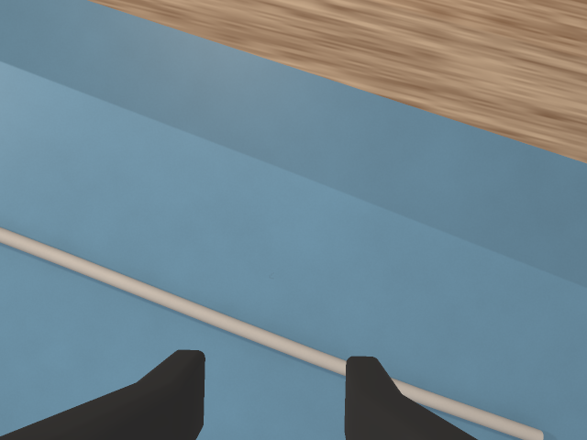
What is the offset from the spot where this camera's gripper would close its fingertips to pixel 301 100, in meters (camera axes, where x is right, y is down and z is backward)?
(0.009, -0.107, -0.100)

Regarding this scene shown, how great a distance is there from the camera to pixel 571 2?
0.749 ft

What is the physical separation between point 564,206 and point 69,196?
0.793 ft

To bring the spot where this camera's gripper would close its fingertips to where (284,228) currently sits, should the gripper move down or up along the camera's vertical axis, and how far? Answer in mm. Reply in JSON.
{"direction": "up", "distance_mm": 44}

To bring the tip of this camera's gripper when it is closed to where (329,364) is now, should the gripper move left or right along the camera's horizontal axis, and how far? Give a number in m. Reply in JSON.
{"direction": "right", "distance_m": 0.023}

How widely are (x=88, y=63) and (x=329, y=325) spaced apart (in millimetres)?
175

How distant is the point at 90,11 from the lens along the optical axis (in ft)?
0.77

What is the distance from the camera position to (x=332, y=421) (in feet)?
0.77

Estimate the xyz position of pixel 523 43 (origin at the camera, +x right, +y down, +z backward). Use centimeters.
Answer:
(11.1, -8.5, -22.9)

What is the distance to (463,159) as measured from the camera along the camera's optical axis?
230 mm

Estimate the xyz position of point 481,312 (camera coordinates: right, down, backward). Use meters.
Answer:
(0.092, 0.045, -0.231)

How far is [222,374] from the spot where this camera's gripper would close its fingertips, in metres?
0.11

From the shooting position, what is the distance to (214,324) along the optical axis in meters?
0.23

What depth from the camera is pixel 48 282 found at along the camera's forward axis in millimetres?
236

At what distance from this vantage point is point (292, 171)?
0.23 meters

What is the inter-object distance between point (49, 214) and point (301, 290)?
130mm

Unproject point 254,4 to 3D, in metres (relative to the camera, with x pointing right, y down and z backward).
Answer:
(-0.019, -0.105, -0.232)

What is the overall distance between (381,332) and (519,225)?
3.34 inches

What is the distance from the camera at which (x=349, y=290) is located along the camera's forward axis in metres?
0.23

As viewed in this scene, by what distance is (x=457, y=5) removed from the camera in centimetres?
22.9

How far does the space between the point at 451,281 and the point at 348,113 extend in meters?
0.10
